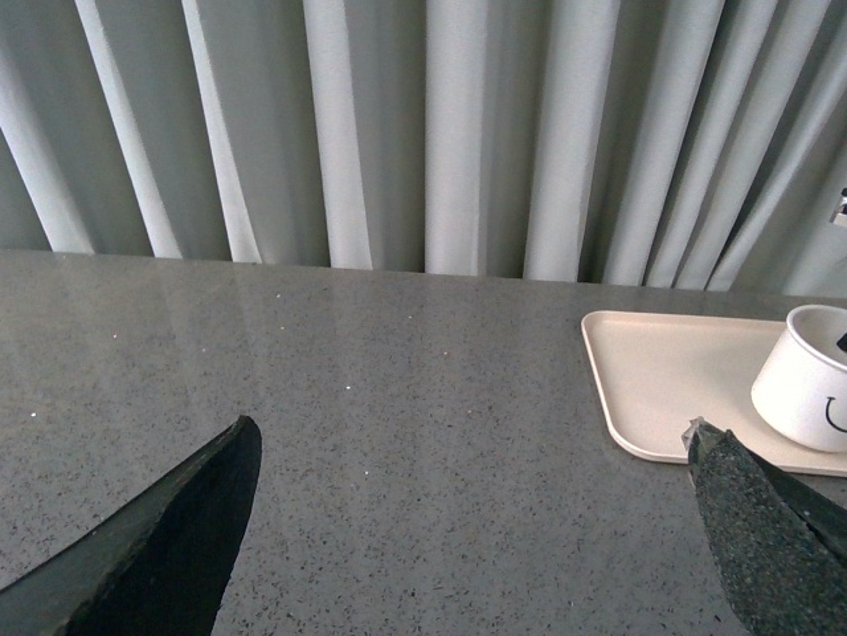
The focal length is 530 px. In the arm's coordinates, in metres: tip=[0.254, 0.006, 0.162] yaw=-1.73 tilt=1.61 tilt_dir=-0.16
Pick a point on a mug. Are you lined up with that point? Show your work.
Mug: pixel (798, 394)
Going straight down, the gripper lands: below the picture
Error right in the picture ≈ 0.286 m
Error up in the picture ≈ 0.250 m
Picture right, in the arm's axes = (cos(yaw), sin(yaw)) = (cos(-1.73), sin(-1.73)) = (-0.159, -0.987)
Picture up, in the arm's axes = (-sin(yaw), cos(yaw)) = (0.987, -0.159)
Move = error right * picture right + error up * picture up = 0.286 * (-0.159, -0.987) + 0.250 * (0.987, -0.159) = (0.201, -0.322) m
New position = tip + move = (0.254, 0.006) + (0.201, -0.322) = (0.455, -0.316) m
Distance to move = sqrt(0.201^2 + (-0.322)^2) = 0.380 m
Lined up (within 0.02 m)? 0.380 >= 0.02, so no
